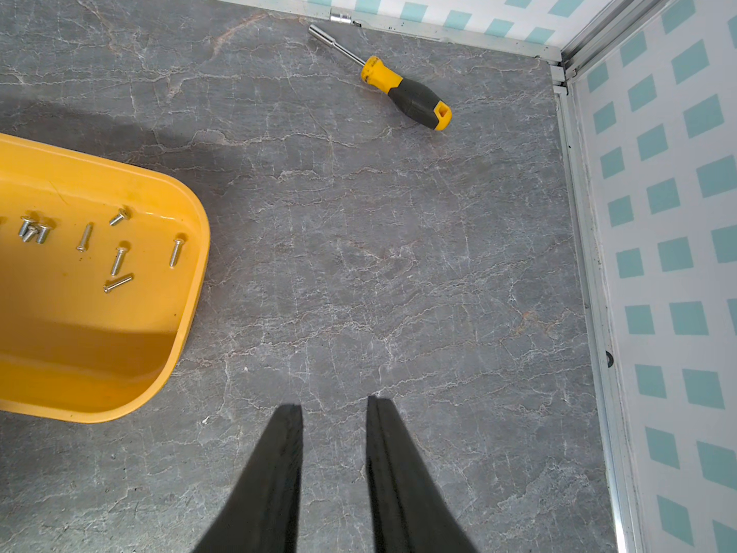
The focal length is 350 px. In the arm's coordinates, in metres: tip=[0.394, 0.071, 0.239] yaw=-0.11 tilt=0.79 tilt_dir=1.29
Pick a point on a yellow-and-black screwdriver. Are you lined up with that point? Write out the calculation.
Yellow-and-black screwdriver: at (412, 97)
Where the gripper would land if it went straight down: (337, 431)
Error right in the image ≈ 0.115 m
Error up in the image ≈ 0.267 m
Image right, in the arm's axes = (cos(yaw), sin(yaw)) = (cos(-0.11), sin(-0.11)) = (0.994, -0.110)
Image up, in the arm's axes = (-sin(yaw), cos(yaw)) = (0.110, 0.994)
Move = error right · image right + error up · image up = 0.115 · (0.994, -0.110) + 0.267 · (0.110, 0.994) = (0.144, 0.253) m
New position = tip + move = (0.394, 0.071) + (0.144, 0.253) = (0.538, 0.324) m
Distance to move = √(0.144² + 0.253²) = 0.291 m
Lined up (within 0.02 m)? 0.291 ≥ 0.02, so no
